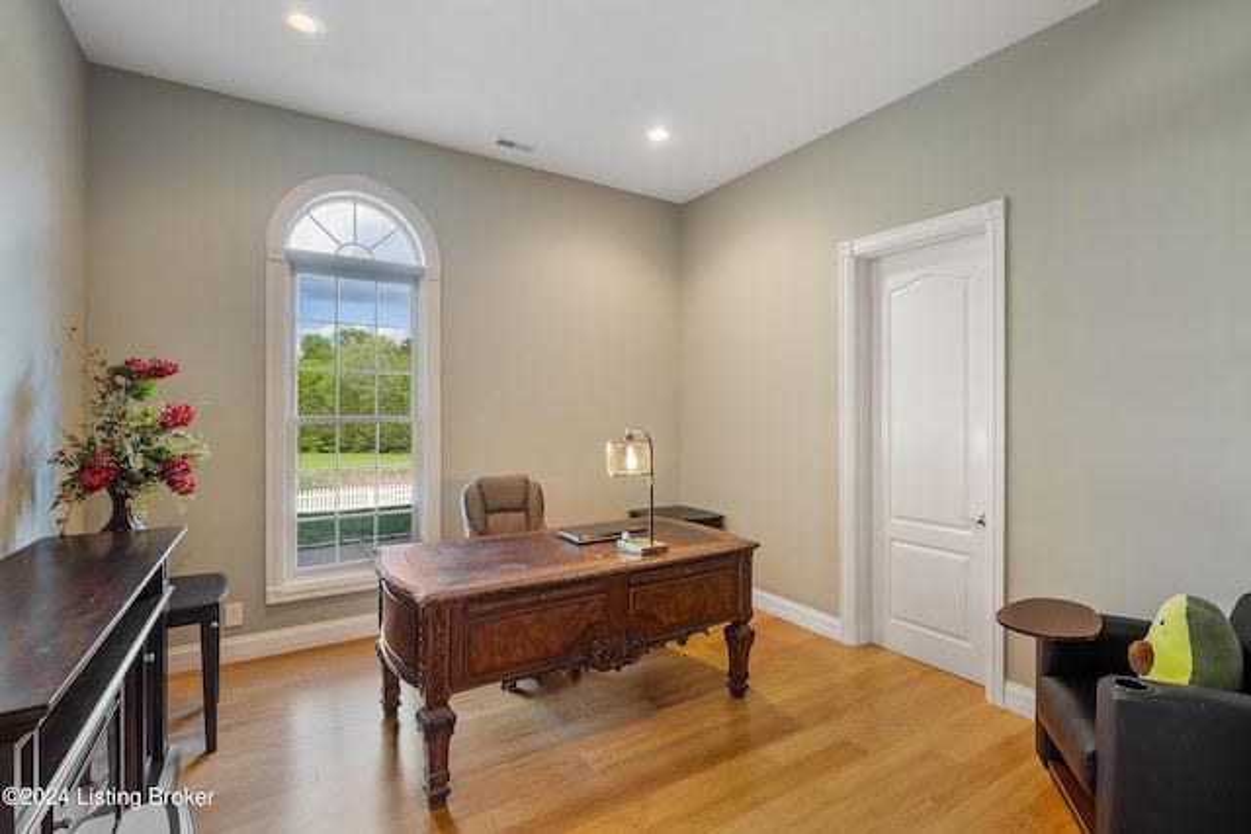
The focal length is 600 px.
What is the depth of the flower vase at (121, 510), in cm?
247.3
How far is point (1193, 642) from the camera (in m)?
1.80
